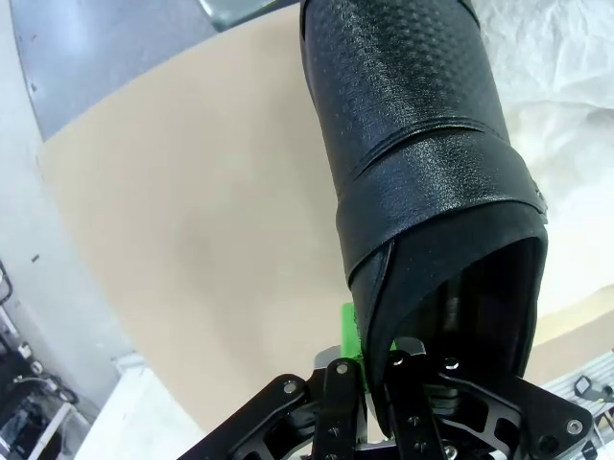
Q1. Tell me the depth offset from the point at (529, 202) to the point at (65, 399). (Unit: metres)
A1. Roughly 1.751 m.

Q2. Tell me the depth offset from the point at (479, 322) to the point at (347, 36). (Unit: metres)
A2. Roughly -0.020 m.

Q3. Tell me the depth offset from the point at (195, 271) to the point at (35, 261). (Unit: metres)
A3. Roughly 1.068 m.

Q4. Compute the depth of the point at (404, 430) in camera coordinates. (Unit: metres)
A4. 0.077 m, roughly.

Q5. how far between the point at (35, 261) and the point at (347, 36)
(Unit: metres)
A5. About 2.011 m.

